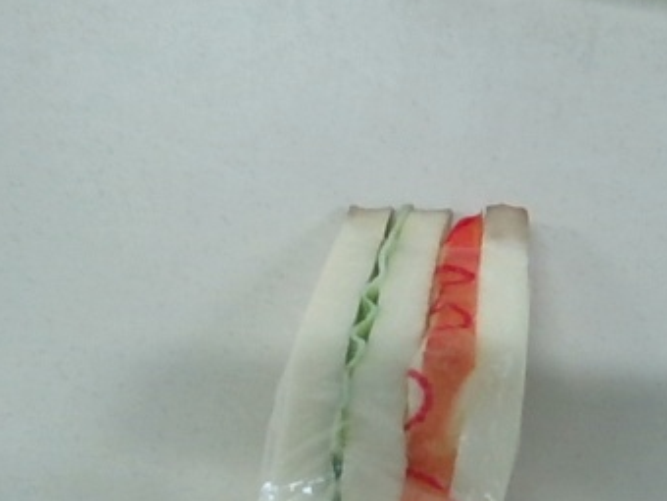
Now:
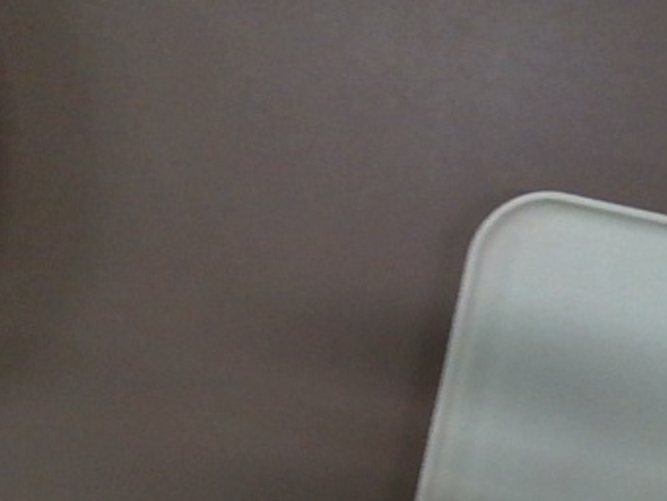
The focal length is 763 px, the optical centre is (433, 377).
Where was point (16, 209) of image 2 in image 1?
out of view
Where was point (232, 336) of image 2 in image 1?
out of view
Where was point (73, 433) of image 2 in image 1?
out of view
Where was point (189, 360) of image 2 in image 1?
out of view
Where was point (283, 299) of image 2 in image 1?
out of view
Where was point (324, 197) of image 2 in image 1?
out of view
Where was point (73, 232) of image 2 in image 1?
out of view
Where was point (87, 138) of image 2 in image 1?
out of view
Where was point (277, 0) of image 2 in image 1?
out of view
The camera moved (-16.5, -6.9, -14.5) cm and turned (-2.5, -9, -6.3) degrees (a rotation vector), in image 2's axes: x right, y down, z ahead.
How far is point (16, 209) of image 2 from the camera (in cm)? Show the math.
In image 1: out of view, so can't triangulate
Depth ≈ 36.0 cm
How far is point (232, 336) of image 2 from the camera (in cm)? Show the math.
In image 1: out of view, so can't triangulate
Depth ≈ 36.5 cm
